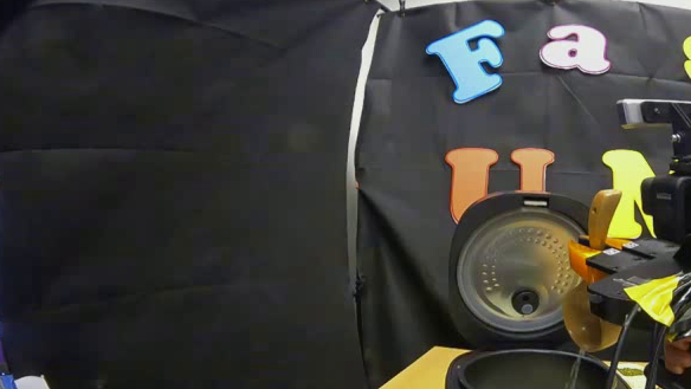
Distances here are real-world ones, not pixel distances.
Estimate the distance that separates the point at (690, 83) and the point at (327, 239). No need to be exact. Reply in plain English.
About 119 centimetres, straight-line.
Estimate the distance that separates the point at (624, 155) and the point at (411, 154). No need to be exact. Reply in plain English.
About 61 centimetres, straight-line.
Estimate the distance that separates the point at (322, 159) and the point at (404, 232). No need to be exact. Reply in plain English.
About 34 centimetres, straight-line.
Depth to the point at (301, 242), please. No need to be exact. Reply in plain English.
101 centimetres or so.
